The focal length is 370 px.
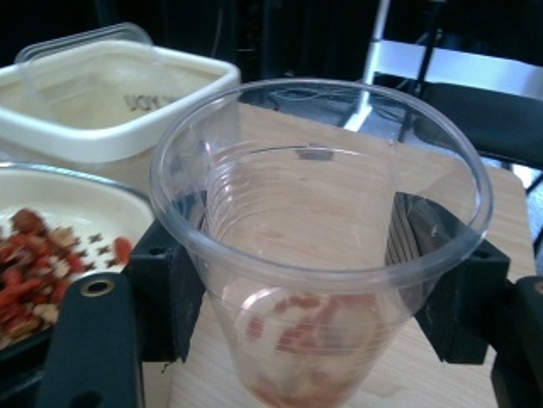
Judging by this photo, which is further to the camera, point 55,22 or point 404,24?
point 404,24

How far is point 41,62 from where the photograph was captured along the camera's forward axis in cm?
29.2

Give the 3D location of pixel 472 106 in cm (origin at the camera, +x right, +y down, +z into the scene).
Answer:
(55.6, -27.0, 102.8)

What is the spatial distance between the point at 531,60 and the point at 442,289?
0.898 m

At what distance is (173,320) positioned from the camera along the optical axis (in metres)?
0.075

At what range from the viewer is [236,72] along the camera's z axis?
0.932 ft

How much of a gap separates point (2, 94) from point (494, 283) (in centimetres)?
33.3

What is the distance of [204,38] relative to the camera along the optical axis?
1507 mm

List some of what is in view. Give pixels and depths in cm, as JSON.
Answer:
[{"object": "lid", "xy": [87, 41], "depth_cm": 32.9}]

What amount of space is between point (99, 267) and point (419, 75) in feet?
3.178

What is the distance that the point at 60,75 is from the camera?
30.8 centimetres

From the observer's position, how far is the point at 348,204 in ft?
0.479

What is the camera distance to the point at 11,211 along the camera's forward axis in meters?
0.206

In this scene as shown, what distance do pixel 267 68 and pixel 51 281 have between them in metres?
1.682

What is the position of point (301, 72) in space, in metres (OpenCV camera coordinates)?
(0.180, -0.799, 2.242)

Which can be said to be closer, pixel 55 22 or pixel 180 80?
pixel 180 80

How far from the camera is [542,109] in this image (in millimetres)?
1035

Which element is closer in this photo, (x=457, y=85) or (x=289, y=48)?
(x=457, y=85)
